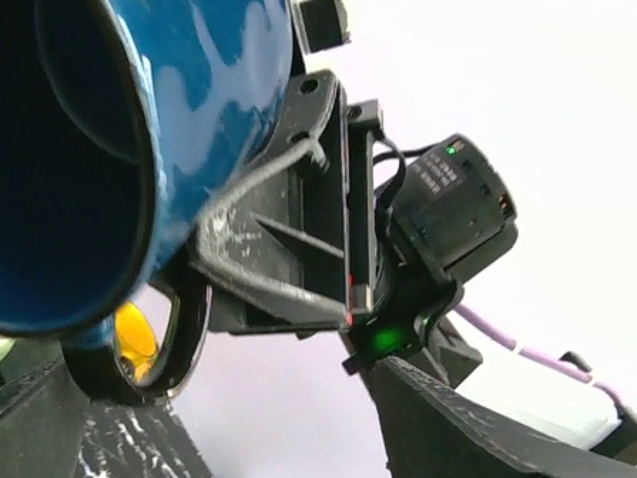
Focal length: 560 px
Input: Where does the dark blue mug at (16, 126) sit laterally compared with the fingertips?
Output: 60 millimeters to the left
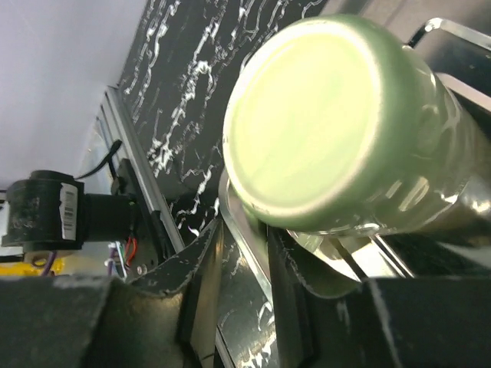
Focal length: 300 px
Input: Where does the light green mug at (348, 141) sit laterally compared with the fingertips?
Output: 32 millimeters to the right
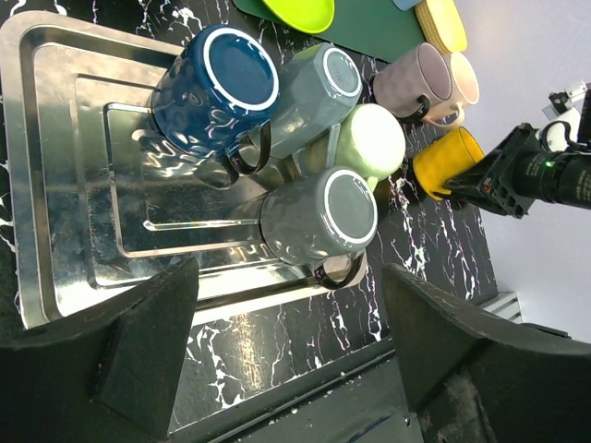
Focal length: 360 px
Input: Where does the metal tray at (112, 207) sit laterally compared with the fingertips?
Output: 146 millimeters to the left
